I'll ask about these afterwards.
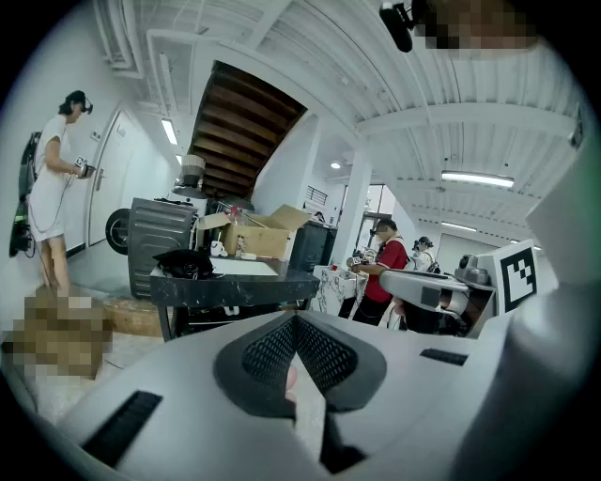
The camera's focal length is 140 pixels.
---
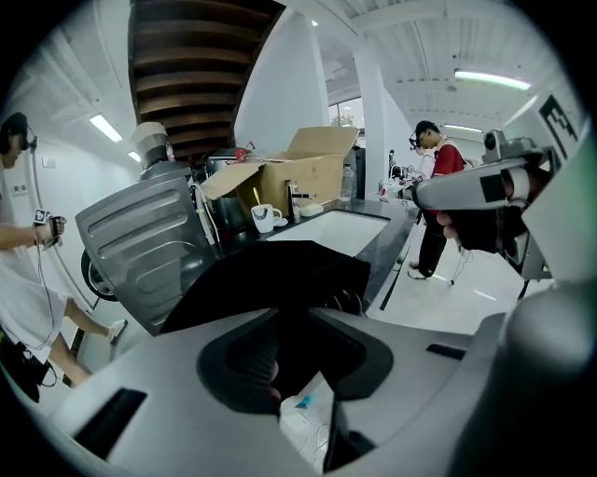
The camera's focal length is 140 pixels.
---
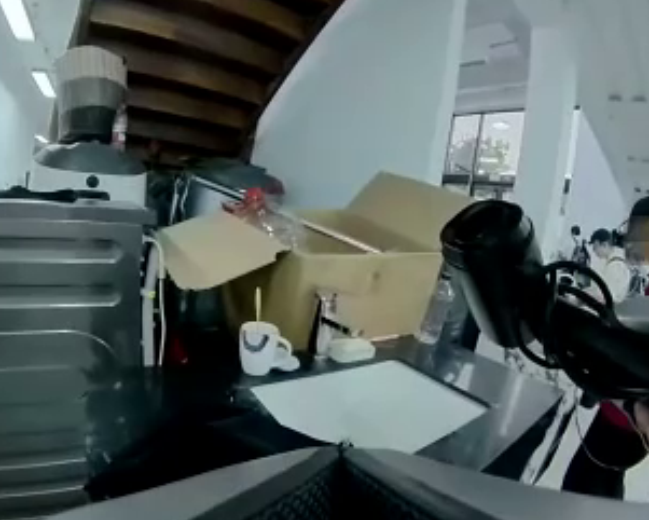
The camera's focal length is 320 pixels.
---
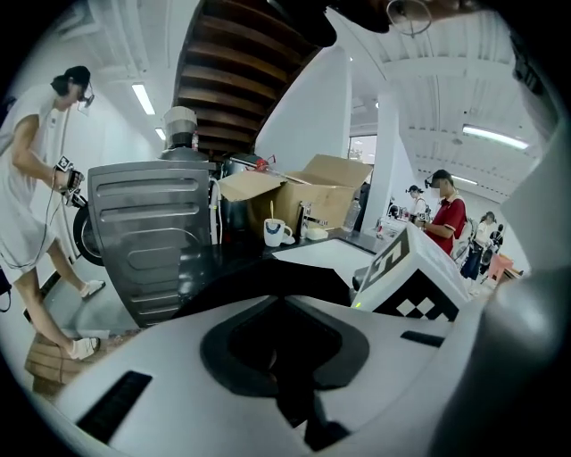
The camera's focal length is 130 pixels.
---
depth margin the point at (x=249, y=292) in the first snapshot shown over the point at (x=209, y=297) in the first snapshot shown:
4.6 inches
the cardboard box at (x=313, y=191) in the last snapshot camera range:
24.7 inches
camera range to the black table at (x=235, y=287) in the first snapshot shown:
26.1 inches
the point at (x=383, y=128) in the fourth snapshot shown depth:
51.7 inches
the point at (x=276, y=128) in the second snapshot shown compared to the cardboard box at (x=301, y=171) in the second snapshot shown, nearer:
the cardboard box at (x=301, y=171) in the second snapshot shown
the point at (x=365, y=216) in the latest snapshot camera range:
67.7 inches
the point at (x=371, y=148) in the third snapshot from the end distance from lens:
56.8 inches
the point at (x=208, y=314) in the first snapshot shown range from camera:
36.6 inches
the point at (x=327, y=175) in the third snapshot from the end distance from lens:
29.8 inches
